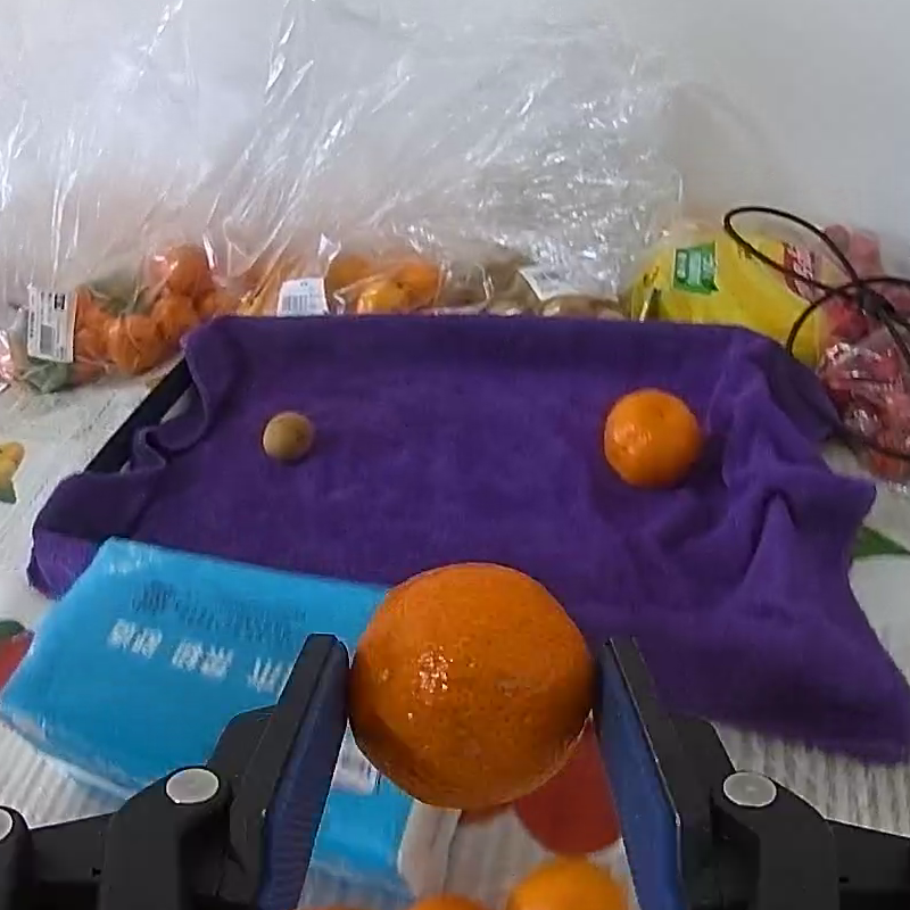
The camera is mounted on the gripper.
[request] How much jaw opening does the small orange at [652, 438] require?
[reply] Approx. 4.6 cm
[request] Tell me which of the big orange at [472, 685] and the purple towel is more distant from the lens.
[reply] The purple towel
[request] What's the camera's distance to the small orange at [652, 438]?
[reply] Approx. 29.9 cm
[request] how far is the purple towel at [458, 478] from the small orange at [652, 438] in real life
[reply] Approx. 9.5 cm
